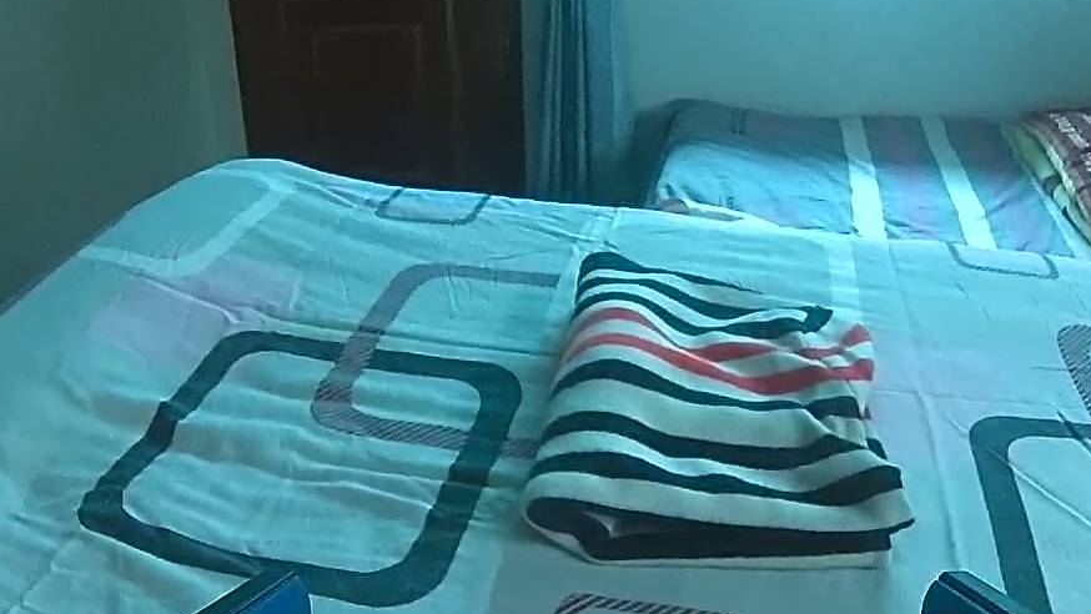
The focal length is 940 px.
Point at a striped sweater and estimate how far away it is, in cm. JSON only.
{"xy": [705, 424], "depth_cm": 57.1}
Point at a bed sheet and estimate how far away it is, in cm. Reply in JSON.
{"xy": [296, 367], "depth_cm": 68.5}
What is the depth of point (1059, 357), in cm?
71.3
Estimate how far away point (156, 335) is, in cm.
69.8
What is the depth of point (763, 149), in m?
1.93
